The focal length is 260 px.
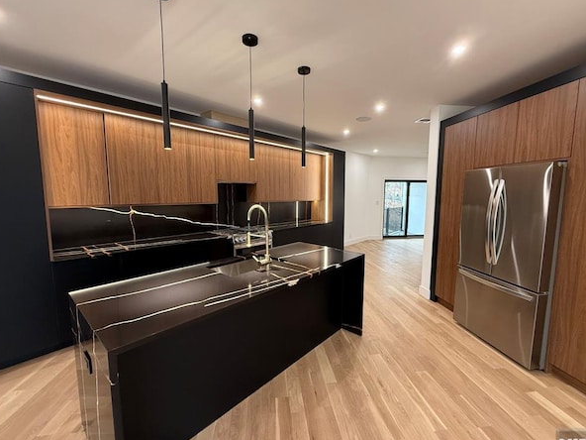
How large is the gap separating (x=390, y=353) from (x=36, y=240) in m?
3.41

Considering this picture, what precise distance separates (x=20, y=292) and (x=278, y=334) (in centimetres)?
228

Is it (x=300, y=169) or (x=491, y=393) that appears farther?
(x=300, y=169)

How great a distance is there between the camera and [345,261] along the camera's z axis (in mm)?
2421

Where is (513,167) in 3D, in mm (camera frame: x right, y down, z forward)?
(1983, -468, 2264)

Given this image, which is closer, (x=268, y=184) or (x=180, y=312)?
(x=180, y=312)

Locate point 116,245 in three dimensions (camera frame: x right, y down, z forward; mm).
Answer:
(-2060, 294, 3128)

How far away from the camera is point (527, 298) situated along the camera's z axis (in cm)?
215

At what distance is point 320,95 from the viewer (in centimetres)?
315

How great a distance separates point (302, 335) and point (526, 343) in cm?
194

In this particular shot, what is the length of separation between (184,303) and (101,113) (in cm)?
244

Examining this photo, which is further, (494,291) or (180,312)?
(494,291)

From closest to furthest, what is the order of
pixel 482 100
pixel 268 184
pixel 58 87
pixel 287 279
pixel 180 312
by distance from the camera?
1. pixel 180 312
2. pixel 287 279
3. pixel 58 87
4. pixel 482 100
5. pixel 268 184

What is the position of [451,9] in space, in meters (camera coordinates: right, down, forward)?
(1.02, -1.35, 1.63)

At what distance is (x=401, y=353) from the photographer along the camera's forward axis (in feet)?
8.13

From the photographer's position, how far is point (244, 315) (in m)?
1.89

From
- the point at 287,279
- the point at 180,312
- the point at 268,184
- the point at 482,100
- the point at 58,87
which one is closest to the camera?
the point at 180,312

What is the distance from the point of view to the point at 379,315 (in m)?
3.23

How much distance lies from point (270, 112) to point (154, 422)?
11.8 feet

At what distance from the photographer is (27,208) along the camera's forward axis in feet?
7.71

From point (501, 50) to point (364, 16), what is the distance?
127cm

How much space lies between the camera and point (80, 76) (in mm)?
2745

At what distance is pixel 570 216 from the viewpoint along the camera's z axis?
1.96 m
